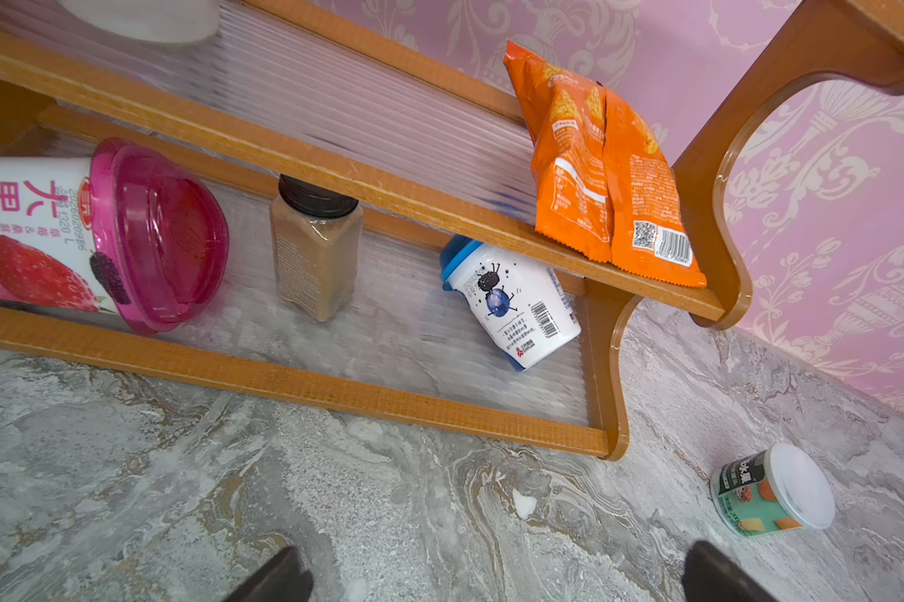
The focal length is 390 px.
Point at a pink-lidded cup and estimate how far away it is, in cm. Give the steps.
Location: (102, 232)
Endpoints: (64, 307), (101, 143)
Apparent span = sqrt((101 - 64)^2 + (307 - 143)^2) = 168 px
Actual span ≈ 8.5 cm
Distance from the camera = focal length * actual span / apparent span = 390 * 8.5 / 168 = 19.7 cm
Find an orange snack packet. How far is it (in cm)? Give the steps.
Location: (561, 99)
Endpoints: (553, 65), (590, 258)
Apparent span = sqrt((590 - 553)^2 + (258 - 65)^2) = 197 px
Actual span ≈ 11.4 cm
Distance from the camera = focal length * actual span / apparent span = 390 * 11.4 / 197 = 22.6 cm
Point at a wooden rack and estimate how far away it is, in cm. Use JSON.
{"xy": [889, 44], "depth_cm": 17.5}
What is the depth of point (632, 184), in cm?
24.4
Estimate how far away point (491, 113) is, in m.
0.275
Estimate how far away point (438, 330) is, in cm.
34.5
